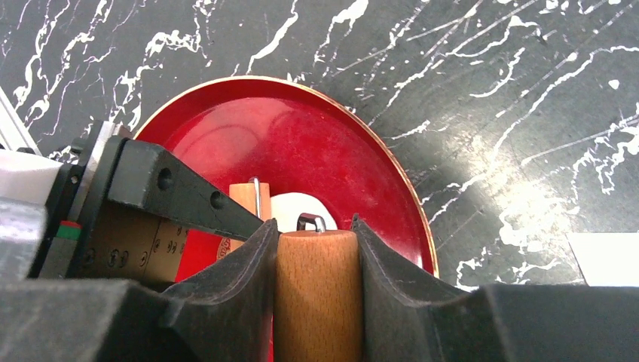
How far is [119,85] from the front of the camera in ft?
1.082

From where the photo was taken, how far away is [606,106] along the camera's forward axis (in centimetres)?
18.7

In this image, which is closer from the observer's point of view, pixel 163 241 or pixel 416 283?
pixel 416 283

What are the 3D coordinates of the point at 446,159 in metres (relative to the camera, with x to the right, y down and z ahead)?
(0.085, -0.017, 0.219)

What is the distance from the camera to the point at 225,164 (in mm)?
275

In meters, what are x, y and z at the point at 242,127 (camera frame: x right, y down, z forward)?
(-0.062, -0.045, 0.261)

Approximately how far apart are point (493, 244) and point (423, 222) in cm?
5.2

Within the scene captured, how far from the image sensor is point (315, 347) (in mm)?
103

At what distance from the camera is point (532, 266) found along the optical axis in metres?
0.203

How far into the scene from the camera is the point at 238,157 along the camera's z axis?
0.270 metres

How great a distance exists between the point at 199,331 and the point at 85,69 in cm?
40.5

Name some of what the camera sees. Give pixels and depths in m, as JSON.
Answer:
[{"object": "dough", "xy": [286, 206], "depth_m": 0.255}]

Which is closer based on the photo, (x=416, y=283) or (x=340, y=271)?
(x=416, y=283)

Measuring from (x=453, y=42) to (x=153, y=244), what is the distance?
21.5 cm

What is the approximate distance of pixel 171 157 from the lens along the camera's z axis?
0.115m

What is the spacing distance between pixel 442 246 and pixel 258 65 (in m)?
0.200

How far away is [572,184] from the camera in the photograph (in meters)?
0.194
